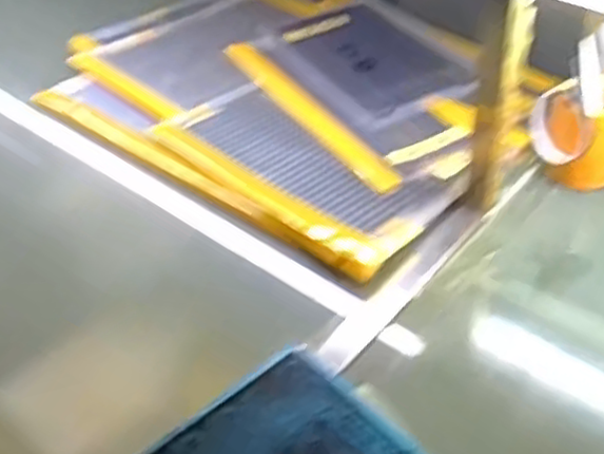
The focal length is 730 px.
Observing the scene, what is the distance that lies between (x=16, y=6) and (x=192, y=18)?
422 mm

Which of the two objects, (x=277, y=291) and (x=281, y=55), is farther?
(x=281, y=55)

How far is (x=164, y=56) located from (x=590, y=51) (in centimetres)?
58.8

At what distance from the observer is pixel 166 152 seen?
2.896ft

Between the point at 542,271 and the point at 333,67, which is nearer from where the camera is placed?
the point at 542,271

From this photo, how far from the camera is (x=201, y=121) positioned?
905mm

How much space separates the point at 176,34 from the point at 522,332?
70.3 cm

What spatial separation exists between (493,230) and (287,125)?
29.0cm

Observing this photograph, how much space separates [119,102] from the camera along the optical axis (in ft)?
3.143

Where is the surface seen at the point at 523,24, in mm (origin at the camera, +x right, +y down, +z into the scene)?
(203, -186, 644)

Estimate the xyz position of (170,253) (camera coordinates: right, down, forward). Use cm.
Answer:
(-13.4, 2.6, 77.2)

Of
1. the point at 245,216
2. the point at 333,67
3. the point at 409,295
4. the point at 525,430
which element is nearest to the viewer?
the point at 525,430

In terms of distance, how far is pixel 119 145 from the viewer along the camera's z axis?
2.980 ft

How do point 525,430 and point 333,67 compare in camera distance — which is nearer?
point 525,430

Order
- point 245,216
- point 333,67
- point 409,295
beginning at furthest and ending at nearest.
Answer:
point 333,67, point 245,216, point 409,295

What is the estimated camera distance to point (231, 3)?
1.167m

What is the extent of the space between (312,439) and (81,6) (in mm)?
1130

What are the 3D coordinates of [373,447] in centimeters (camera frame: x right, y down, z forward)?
(5.8, 17.1, 58.8)

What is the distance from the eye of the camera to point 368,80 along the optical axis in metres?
1.006

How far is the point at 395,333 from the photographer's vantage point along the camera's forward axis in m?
0.669

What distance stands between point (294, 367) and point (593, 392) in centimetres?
25.5

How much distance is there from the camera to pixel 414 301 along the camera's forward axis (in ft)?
2.286

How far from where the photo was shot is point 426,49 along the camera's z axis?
1.026m
